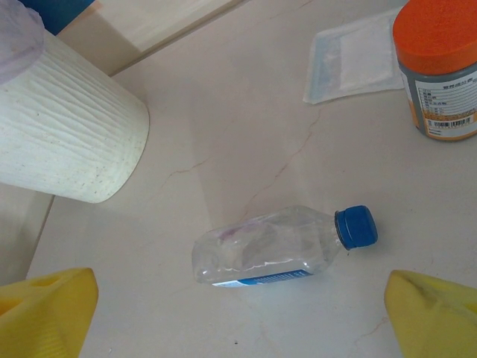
Answer false or true: the blue cap seen at (x=355, y=224) would be the shorter one if set beside the bottle seen at (x=292, y=242).
true

In this photo, which way should my eyes move to go from the orange-capped jar to the bottle seen at (x=292, y=242), right or left?
left

Would the orange-capped jar be in the half of this photo touching the neighbouring image if the neighbour went on the left?
no

In a depth map coloured red for near and blue for far, would the bottle seen at (x=292, y=242) be redder than the orange-capped jar?
no

If a lid made to fit the blue cap seen at (x=355, y=224) were put over the bottle seen at (x=292, y=242), would it be too small?
yes

For the orange-capped jar and the bottle seen at (x=292, y=242) to be equally far from the camera by moving only the bottle seen at (x=292, y=242), should the bottle seen at (x=292, y=242) go toward the camera or away from the camera?
toward the camera

